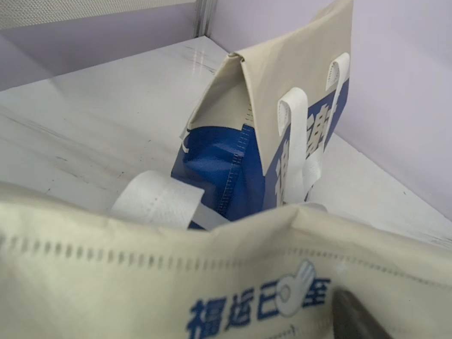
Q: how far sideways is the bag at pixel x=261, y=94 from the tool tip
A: My estimate is 15 mm to the right.
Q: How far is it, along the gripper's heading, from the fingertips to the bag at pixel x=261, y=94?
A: Approx. 111 mm.
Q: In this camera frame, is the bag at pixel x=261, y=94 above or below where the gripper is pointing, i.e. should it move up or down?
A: Should be up.
